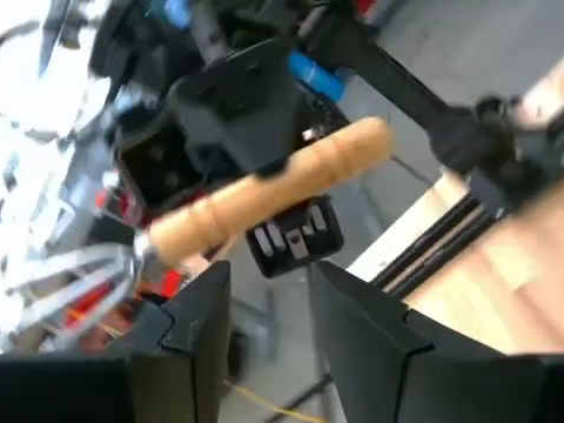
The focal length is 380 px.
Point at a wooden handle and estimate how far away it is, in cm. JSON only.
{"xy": [197, 227], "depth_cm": 13.1}
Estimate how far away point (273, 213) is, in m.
0.14
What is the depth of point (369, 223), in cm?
247.6
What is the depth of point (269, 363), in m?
2.73
